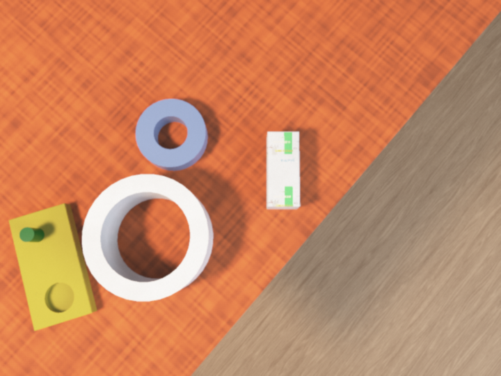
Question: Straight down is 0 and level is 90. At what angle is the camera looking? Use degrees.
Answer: 8

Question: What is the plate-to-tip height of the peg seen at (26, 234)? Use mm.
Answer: 20

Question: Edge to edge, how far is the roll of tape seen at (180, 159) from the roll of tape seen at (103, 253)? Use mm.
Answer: 13

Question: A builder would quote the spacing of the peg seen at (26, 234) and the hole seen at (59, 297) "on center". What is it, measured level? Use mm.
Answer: 61

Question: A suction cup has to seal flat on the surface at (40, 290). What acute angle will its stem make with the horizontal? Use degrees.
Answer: 90

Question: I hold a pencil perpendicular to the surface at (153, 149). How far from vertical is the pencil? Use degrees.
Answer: 0

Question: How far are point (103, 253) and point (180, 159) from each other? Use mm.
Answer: 108

